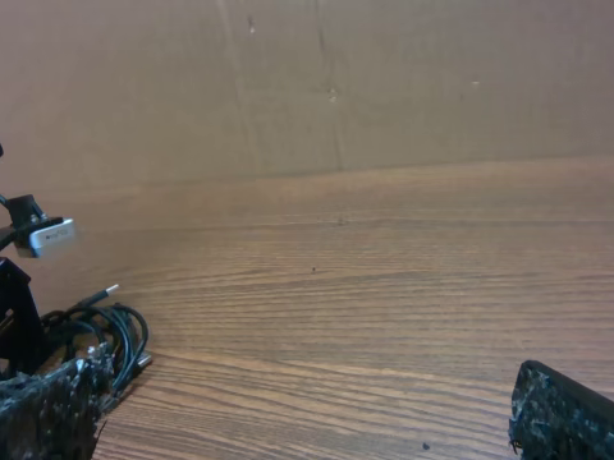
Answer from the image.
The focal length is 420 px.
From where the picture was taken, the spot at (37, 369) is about 14.8 in away.
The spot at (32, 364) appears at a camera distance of 14.6 in.
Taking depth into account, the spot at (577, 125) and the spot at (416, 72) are 8.5 in apart.
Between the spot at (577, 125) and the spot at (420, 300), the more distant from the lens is the spot at (577, 125).
